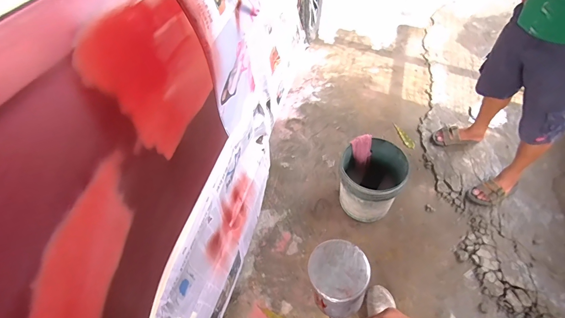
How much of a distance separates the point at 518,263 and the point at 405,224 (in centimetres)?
50.3

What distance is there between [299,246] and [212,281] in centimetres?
55.2

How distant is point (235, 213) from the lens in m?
1.222

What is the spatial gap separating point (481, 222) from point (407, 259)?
445 mm

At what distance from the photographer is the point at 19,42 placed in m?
0.440

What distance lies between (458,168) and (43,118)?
188.2cm

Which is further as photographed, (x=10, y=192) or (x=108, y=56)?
(x=108, y=56)

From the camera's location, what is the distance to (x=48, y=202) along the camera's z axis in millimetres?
471

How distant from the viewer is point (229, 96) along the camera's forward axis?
1.065 metres

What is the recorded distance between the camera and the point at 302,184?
1754 millimetres

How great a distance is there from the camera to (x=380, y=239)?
4.973 feet

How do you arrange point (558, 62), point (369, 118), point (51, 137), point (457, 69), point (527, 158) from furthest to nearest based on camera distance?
1. point (457, 69)
2. point (369, 118)
3. point (527, 158)
4. point (558, 62)
5. point (51, 137)

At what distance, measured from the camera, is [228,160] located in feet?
3.671

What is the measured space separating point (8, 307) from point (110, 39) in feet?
1.478

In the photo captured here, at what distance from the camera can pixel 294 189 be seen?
1.747m

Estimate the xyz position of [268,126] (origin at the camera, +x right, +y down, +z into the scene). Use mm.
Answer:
(-69, -157, 1477)

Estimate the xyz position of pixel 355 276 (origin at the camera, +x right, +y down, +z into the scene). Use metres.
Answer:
(0.090, 0.145, 0.381)

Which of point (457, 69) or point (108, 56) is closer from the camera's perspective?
point (108, 56)

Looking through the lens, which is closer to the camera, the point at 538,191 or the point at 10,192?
the point at 10,192

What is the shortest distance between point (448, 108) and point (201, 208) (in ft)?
5.835

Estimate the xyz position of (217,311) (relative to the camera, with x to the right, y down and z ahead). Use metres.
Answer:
(-0.239, 0.563, 1.139)

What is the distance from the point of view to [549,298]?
4.350 ft

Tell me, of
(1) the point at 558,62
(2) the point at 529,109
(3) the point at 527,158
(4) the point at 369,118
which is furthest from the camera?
(4) the point at 369,118
